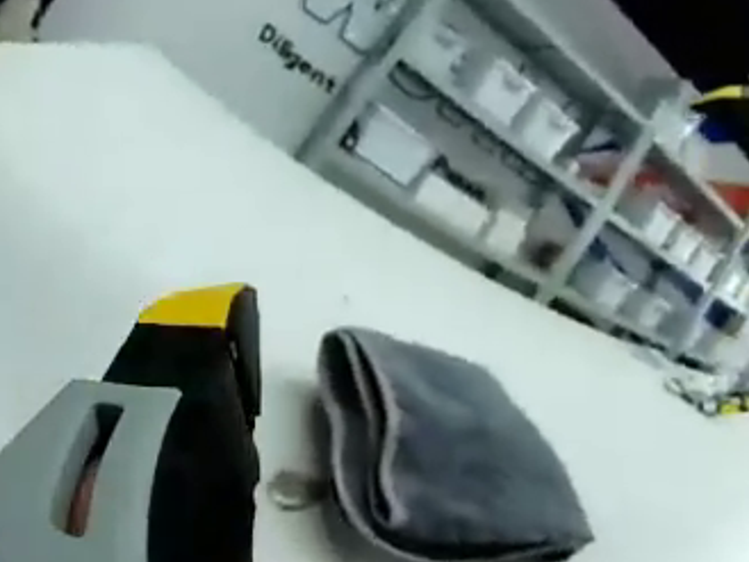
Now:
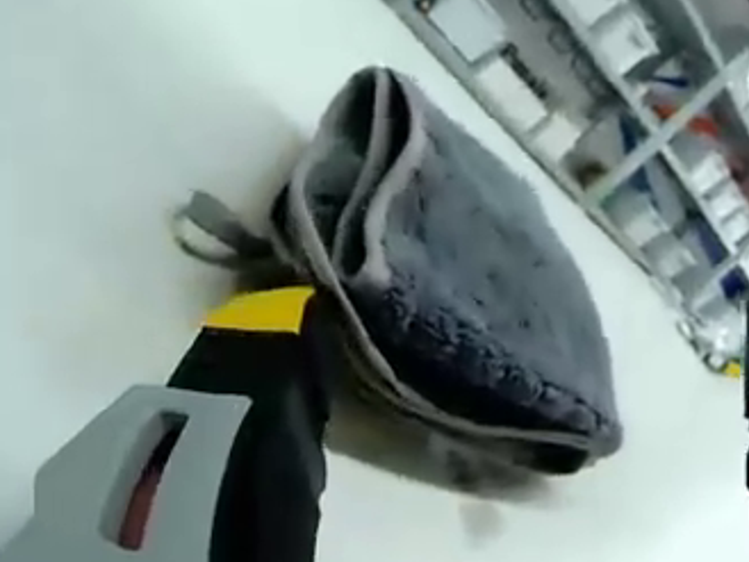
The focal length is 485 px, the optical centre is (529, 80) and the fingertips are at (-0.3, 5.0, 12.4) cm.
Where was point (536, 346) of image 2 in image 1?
[511, 507]
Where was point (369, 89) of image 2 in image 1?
[343, 354]
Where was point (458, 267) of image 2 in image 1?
[447, 476]
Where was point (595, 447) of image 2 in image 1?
[575, 545]
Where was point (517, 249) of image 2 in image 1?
[483, 439]
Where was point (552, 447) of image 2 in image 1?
[544, 554]
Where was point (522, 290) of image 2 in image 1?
[493, 469]
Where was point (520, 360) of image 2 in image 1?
[501, 524]
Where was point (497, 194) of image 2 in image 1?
[459, 401]
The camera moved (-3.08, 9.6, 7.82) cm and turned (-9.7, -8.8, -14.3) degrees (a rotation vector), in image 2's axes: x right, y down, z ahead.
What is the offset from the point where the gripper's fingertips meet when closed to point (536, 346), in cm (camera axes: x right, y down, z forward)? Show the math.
Match in image 1: (511, 507)
Lens distortion: too large to triangulate
Depth by eye ≈ 15.3 cm
Right of the camera ≈ 0.3 cm
Down from the camera ≈ 9.4 cm
Offset = (right, down, depth) - fingertips = (0.3, 9.4, 15.3) - (-0.3, 5.0, 12.4) = (0.6, 4.4, 2.9) cm
Between the fingers? no
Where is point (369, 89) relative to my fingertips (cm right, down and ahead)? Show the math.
Match in image 1: (343, 354)
Lens distortion: too large to triangulate
Depth by eye ≈ 21.3 cm
Right of the camera ≈ -7.3 cm
Down from the camera ≈ 0.4 cm
Offset = (right, down, depth) - fingertips = (-7.3, 0.4, 21.3) - (-0.3, 5.0, 12.4) = (-7.0, -4.6, 8.9) cm
Between the fingers? no
